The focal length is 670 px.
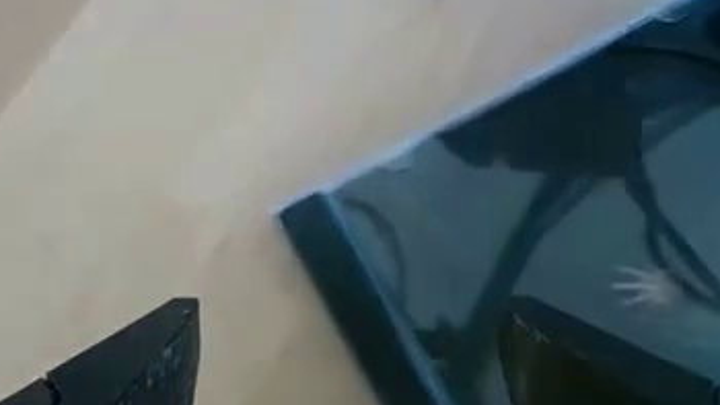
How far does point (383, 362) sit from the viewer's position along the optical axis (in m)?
0.171

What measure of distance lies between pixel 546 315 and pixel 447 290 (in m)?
0.080

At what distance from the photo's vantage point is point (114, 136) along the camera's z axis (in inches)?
6.60

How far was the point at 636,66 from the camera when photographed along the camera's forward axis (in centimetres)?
19.6

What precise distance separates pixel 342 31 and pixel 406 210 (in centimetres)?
5.2

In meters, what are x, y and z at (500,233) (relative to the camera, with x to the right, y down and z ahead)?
(0.036, 0.008, 0.182)

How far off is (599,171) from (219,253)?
105 mm

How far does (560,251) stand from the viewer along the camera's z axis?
184mm

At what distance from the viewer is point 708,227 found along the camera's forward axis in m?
0.193

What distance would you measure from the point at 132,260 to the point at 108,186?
2.0cm

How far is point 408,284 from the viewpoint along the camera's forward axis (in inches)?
6.89

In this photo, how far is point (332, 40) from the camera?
0.600 ft

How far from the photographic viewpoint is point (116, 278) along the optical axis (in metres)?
0.162

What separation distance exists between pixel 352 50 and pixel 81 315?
10.0cm

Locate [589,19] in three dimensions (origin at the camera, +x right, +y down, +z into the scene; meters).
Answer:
(0.063, -0.051, 0.197)

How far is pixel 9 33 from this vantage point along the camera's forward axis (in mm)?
167

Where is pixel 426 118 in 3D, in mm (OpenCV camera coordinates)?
(17, -23, 184)

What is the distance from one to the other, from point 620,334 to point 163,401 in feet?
0.449
